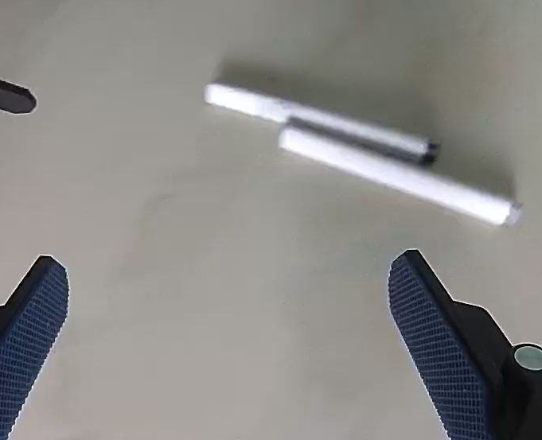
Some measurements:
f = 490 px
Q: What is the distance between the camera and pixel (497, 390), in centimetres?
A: Depth: 7.6 centimetres.
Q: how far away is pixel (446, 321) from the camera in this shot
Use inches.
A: It's 3.6 inches away.
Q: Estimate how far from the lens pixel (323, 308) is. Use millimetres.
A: The camera is 209 millimetres from pixel (323, 308).
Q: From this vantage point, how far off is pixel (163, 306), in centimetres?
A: That's 21.3 centimetres.
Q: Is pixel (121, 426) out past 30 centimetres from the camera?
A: no
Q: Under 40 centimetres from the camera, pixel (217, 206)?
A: yes
